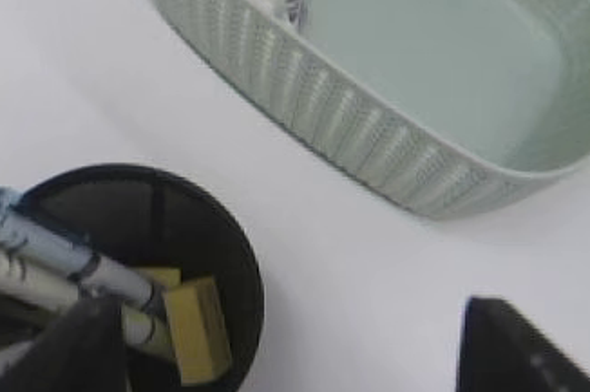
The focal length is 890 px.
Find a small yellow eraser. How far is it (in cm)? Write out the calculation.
Position in the image: (190, 304)
Edges: (187, 283), (209, 382)
Span in pixels = √((209 − 187)² + (382 − 283)²) = 101 px
Real span ≈ 3.1 cm
Distance from the camera = focal length × real span ÷ span in pixels = 890 × 3.1 ÷ 101 = 27.3 cm
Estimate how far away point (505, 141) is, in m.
0.39
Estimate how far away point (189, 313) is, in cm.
28.4
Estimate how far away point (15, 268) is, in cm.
23.7
